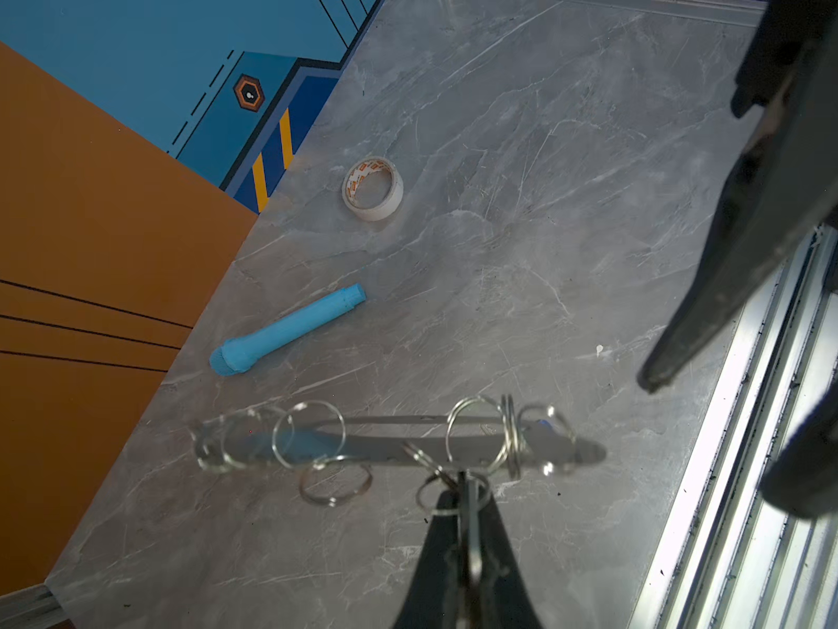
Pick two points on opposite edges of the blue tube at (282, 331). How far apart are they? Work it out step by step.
True span ≈ 23.4 cm
Edge pixels: (212, 367), (363, 292)
Apparent span = √((363 − 212)² + (367 − 292)²) = 169 px
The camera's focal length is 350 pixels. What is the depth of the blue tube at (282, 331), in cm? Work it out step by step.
Depth = focal length × true span / apparent span = 350 × 23.4 / 169 = 48.5 cm
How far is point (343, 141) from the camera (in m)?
0.603
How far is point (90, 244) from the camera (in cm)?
43.1
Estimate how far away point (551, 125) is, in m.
0.514
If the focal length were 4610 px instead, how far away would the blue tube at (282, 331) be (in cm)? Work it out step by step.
Depth = focal length × true span / apparent span = 4610 × 23.4 / 169 = 638.3 cm
